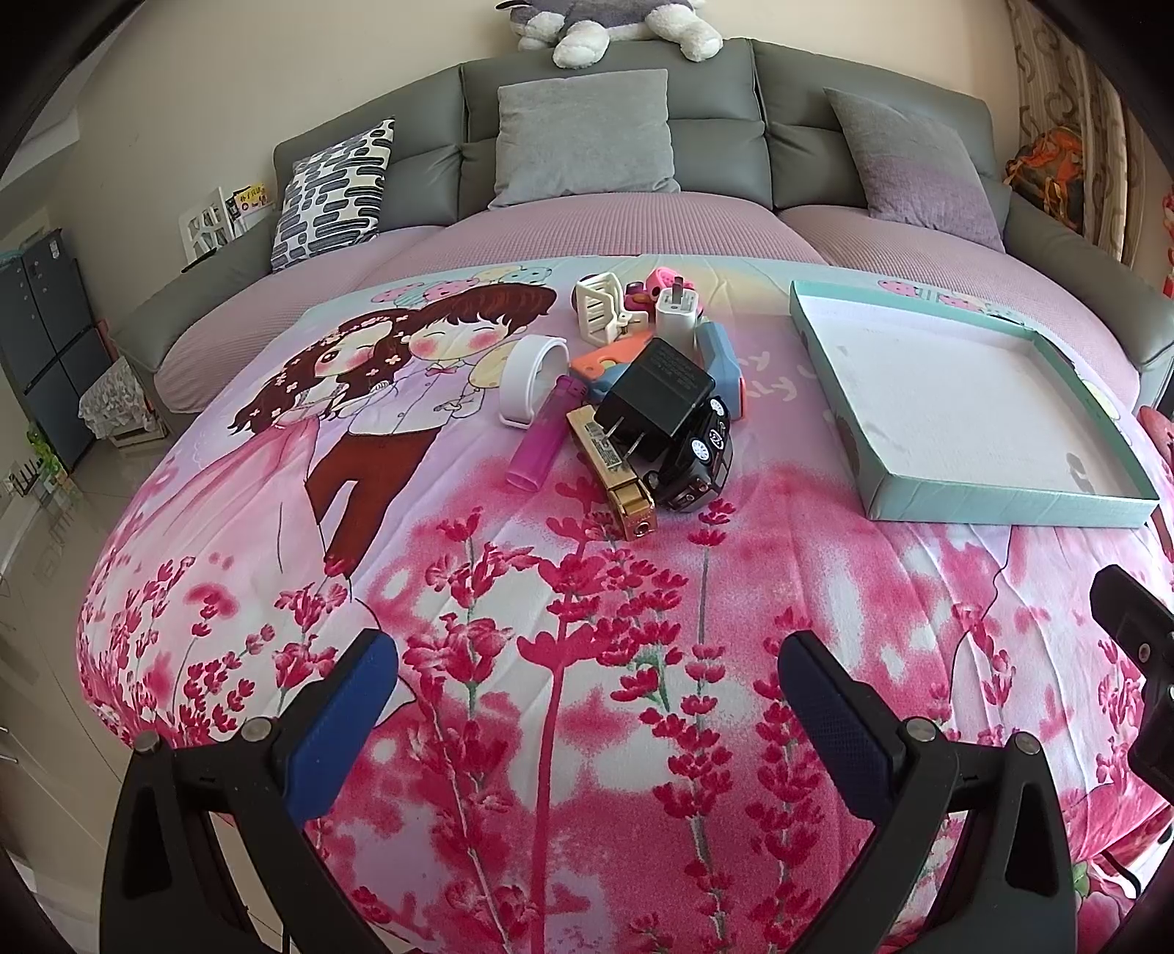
> Report the vector from the camera to the black plug adapter as three numbers in centimetres, with axes x right, y down, z forward.
(3.7, -5.6, 21.0)
